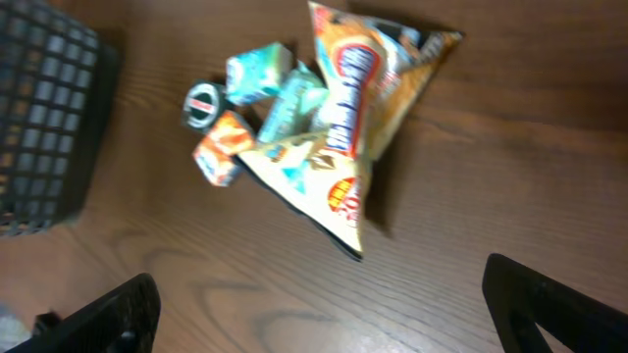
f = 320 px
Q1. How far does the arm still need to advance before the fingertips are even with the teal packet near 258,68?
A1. 284 mm

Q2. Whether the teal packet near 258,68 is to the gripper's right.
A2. No

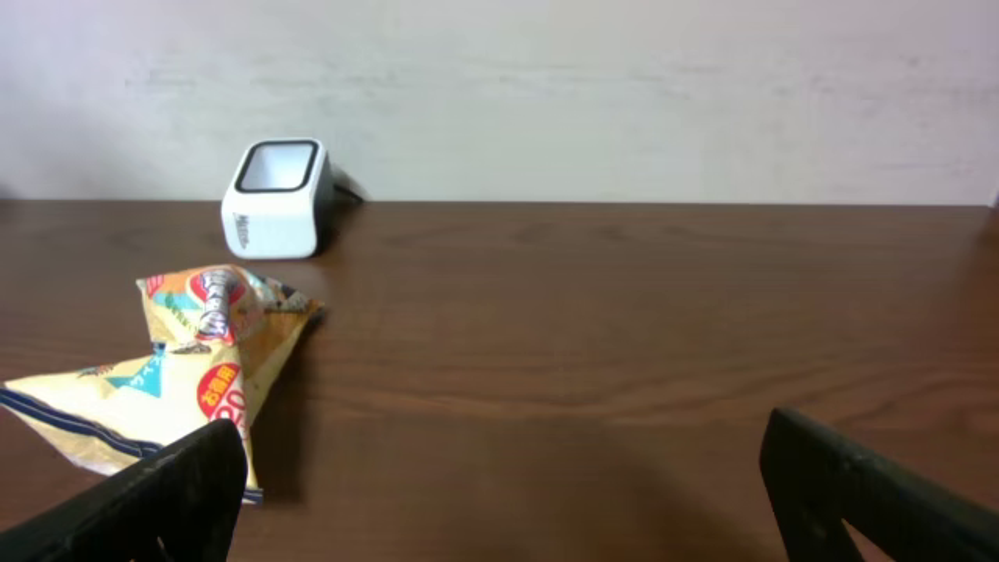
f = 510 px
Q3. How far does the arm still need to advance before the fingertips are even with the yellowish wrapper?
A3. 108 mm

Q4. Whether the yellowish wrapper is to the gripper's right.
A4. No

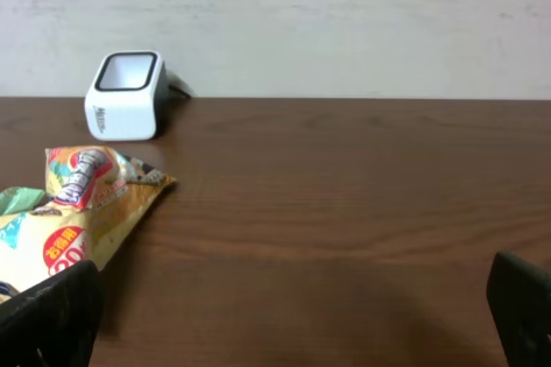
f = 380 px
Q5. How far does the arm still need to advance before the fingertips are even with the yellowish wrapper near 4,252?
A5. 109 mm

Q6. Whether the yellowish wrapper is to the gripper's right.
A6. No

